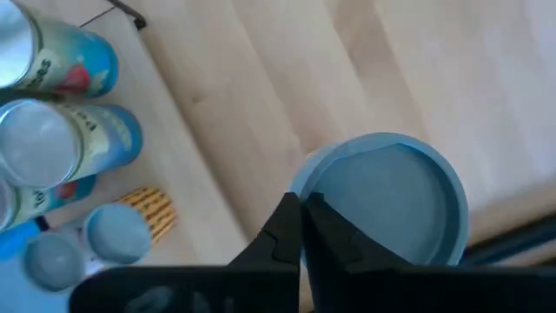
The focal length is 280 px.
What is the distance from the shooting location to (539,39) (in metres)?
0.307

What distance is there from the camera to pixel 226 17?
1.057ft

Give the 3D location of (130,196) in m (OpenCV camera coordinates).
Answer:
(-0.146, 0.040, 0.277)

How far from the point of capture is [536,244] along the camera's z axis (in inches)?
13.06

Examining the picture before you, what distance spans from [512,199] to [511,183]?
0.021 m

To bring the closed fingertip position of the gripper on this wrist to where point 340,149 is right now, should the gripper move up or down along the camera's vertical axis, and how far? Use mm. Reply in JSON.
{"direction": "up", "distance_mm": 21}

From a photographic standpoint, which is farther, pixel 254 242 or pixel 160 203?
pixel 160 203

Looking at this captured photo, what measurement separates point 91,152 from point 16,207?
2.83 inches

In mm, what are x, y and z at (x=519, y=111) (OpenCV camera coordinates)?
(277, -51, 321)

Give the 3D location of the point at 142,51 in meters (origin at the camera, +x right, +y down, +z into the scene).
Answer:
(-0.140, -0.108, 0.290)

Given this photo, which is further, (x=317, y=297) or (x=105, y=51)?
(x=105, y=51)

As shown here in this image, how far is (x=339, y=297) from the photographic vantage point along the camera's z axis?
0.220 ft

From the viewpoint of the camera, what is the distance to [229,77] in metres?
0.333

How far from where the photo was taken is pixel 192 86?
13.26 inches

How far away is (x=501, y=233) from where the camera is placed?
34.4 centimetres

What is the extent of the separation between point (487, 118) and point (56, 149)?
16.85 inches

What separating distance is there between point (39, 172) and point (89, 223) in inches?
2.49

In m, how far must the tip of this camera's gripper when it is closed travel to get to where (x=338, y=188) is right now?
0.015

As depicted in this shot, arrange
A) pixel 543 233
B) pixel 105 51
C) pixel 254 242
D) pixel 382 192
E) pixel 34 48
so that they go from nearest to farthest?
pixel 254 242 < pixel 382 192 < pixel 34 48 < pixel 105 51 < pixel 543 233

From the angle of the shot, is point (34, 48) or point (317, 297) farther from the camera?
point (34, 48)

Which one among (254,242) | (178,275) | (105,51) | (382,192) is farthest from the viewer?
(105,51)

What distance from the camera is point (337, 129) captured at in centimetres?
33.6

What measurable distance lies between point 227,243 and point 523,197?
0.357m

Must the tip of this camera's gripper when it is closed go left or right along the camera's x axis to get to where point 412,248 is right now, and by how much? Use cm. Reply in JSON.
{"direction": "right", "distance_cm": 4.6}

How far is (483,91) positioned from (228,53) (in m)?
0.296

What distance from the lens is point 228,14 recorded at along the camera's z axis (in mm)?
322

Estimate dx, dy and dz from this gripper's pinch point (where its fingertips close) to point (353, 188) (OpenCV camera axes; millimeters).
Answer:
(20, -6, 5)
